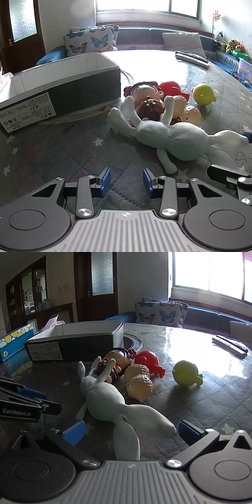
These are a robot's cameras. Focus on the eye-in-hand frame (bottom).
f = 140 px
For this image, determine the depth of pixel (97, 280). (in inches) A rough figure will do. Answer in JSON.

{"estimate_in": 88}

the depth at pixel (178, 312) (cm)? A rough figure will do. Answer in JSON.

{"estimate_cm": 151}

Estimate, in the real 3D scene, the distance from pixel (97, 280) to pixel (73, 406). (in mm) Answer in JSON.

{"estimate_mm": 2797}

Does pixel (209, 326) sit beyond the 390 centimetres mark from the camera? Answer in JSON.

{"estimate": false}

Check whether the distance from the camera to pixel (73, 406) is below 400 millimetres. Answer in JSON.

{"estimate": true}

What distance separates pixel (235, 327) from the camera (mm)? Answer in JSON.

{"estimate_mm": 1372}

